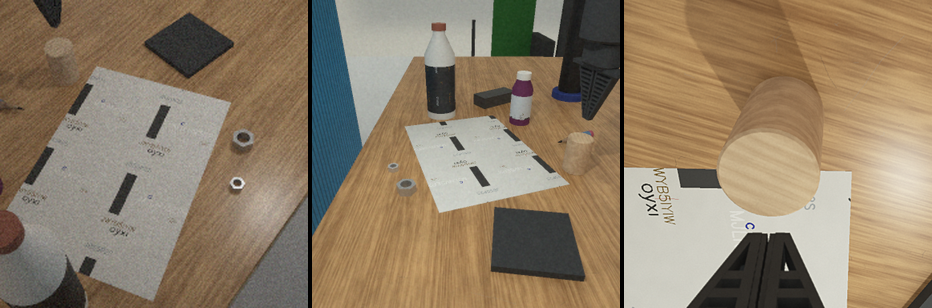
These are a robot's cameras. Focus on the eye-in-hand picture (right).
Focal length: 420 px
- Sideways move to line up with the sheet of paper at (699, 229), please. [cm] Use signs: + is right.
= -5.7
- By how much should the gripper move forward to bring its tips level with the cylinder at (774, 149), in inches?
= 1.4
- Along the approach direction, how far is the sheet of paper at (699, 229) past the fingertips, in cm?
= 9.5
